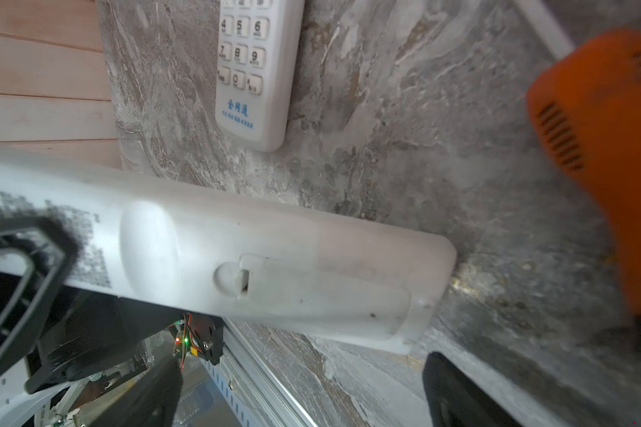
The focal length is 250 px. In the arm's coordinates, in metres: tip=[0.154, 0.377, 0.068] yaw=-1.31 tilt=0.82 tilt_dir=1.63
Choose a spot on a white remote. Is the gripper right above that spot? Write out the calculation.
White remote: at (259, 26)
Spot straight below the gripper: (372, 304)
Error right in the picture ≈ -0.051 m
Error up in the picture ≈ 0.119 m
Picture right, in the arm's axes = (cos(yaw), sin(yaw)) = (cos(-1.31), sin(-1.31)) = (0.258, -0.966)
Picture up, in the arm's axes = (-sin(yaw), cos(yaw)) = (0.966, 0.258)
Move = error right * picture right + error up * picture up = -0.051 * (0.258, -0.966) + 0.119 * (0.966, 0.258) = (0.102, 0.080) m
Target = tip + move = (0.154, 0.377) + (0.102, 0.080) = (0.256, 0.457) m
Distance to move = sqrt(0.102^2 + 0.080^2) = 0.130 m
Lined up (within 0.02 m)? 0.130 >= 0.02, so no
